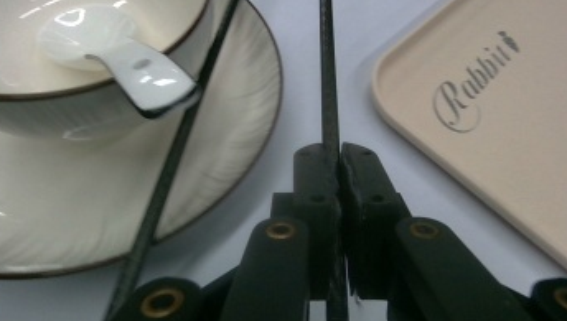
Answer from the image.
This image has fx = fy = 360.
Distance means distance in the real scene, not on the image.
[request] I want to know how far the spot at pixel 88,181 is from the spot at pixel 482,37.
[reply] Approximately 258 mm.
[request] I want to know how far the spot at pixel 426,259 is from the spot at pixel 244,148.
[reply] Approximately 117 mm.
[request] I want to know how far the spot at pixel 399,99 is from the spot at pixel 150,242.
[reply] Approximately 154 mm.
[request] what is distance of the spot at pixel 150,242 to the camera
[reply] The spot at pixel 150,242 sits about 142 mm away.
